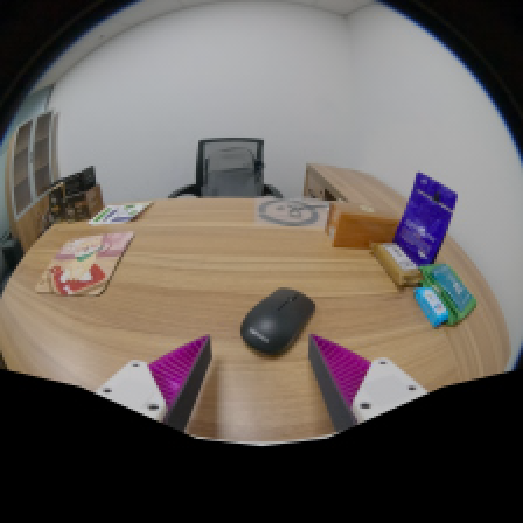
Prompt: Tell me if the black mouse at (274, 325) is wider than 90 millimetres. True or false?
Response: False.

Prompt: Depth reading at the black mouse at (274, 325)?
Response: Its depth is about 212 millimetres.

